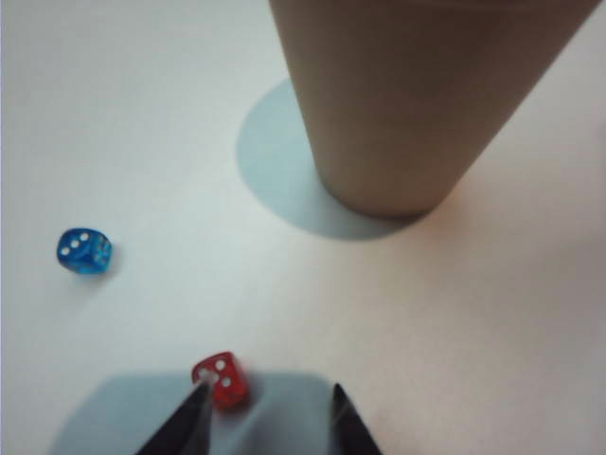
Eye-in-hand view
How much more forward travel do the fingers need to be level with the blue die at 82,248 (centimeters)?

Estimated 4.7 centimeters.

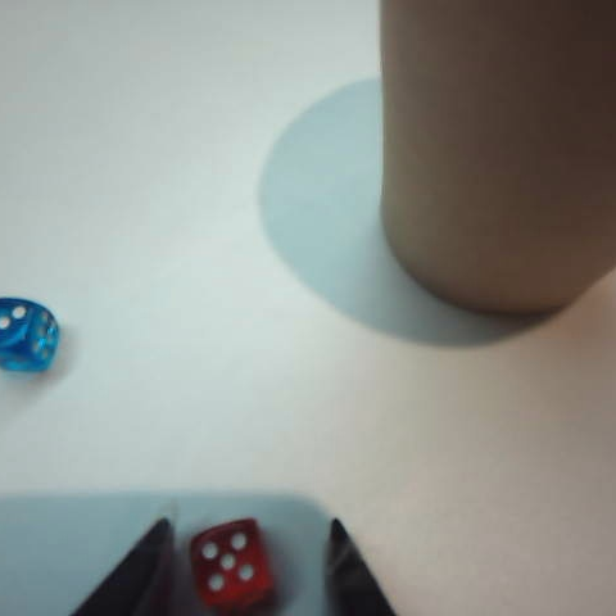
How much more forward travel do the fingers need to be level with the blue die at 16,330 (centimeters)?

Estimated 3.0 centimeters.

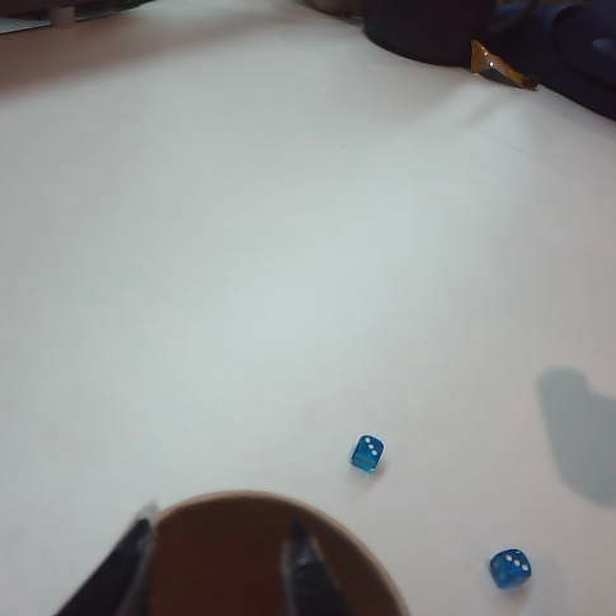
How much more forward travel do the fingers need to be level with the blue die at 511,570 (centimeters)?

Estimated 9.2 centimeters.

